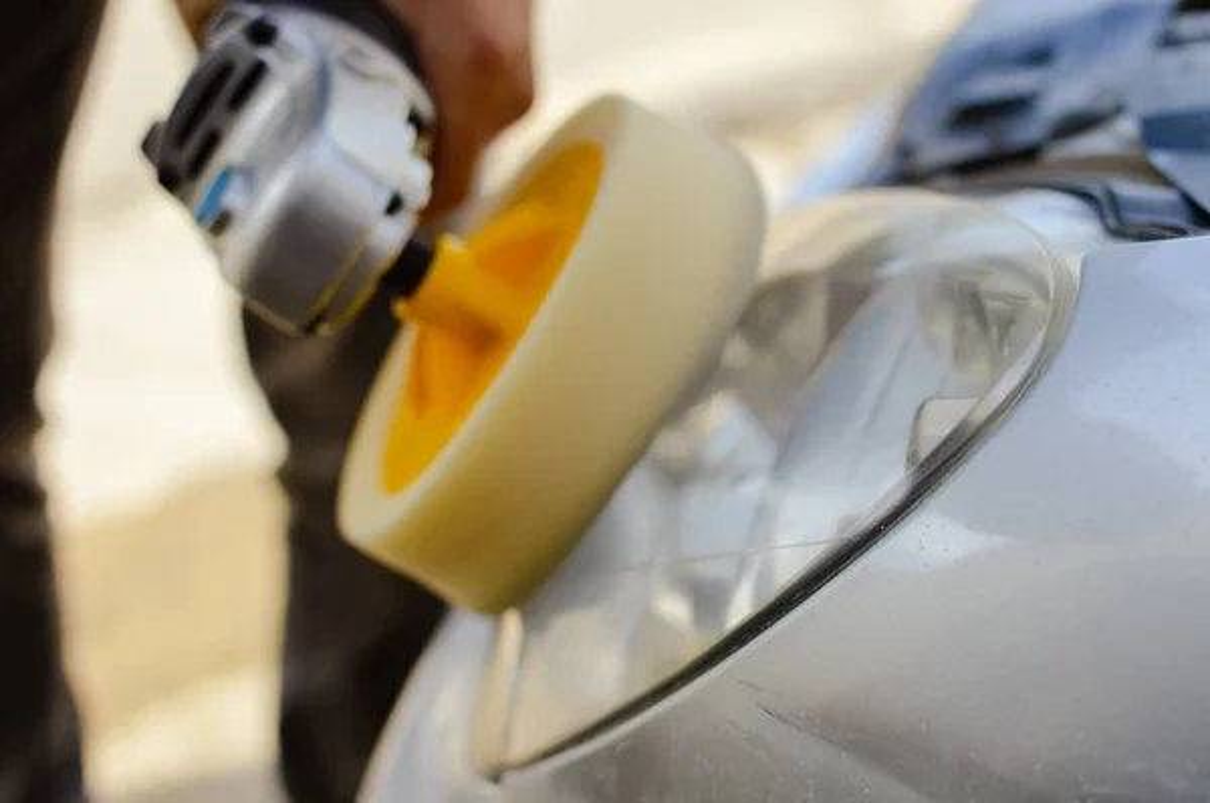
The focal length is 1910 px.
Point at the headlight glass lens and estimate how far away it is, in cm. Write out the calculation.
Pixel: (785, 448)
Endpoints: (482, 759), (1011, 218)
Size in the image = sqrt((1011 - 482)**2 + (759 - 218)**2) = 757 px
Actual size ~ 32.0 cm
Depth = focal length * actual size / size in the image = 1910 * 32.0 / 757 = 80.7 cm
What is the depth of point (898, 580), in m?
0.718
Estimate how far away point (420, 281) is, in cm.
81.5
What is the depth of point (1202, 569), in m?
0.676
